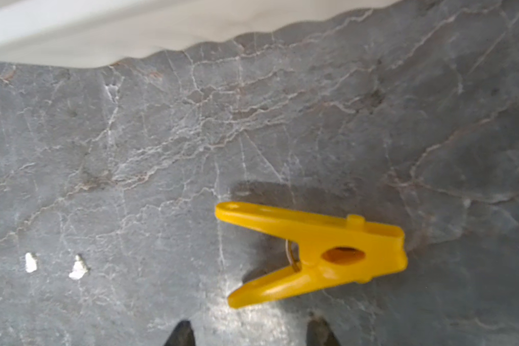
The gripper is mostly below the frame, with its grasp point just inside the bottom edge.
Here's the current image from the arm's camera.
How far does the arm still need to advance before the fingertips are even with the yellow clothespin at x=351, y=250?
1.1 cm

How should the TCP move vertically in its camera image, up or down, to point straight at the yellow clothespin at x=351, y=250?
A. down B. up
B. up

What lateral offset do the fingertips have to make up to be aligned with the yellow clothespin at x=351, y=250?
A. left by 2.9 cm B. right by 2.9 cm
B. right by 2.9 cm

